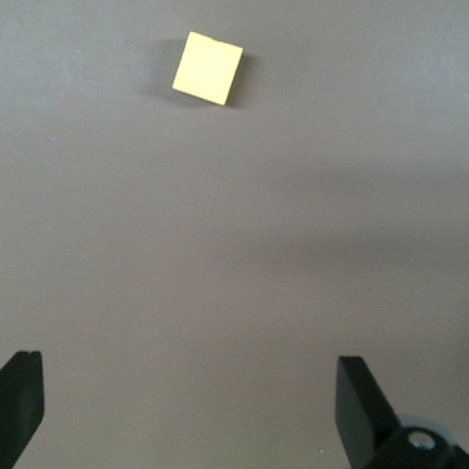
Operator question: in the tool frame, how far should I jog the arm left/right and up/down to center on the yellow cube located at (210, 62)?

left 0.002m, up 0.168m

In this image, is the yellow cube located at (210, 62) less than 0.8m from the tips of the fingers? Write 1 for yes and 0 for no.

1

